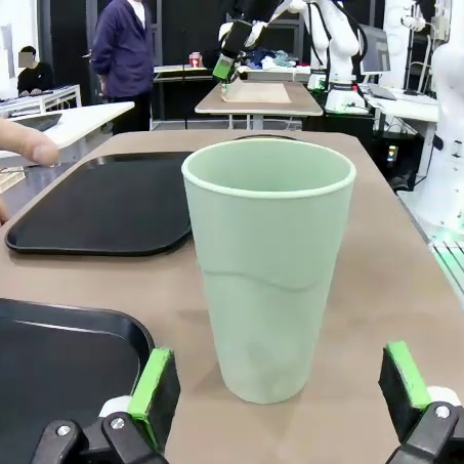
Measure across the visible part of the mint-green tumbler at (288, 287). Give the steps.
Actual size ≈ 16.4 cm
Edge pixels: (263, 137), (304, 383)
Size in the image = √((304 − 263)² + (383 − 137)²) = 249 px
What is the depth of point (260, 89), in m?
2.203
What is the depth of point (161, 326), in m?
0.303
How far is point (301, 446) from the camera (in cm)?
21.5
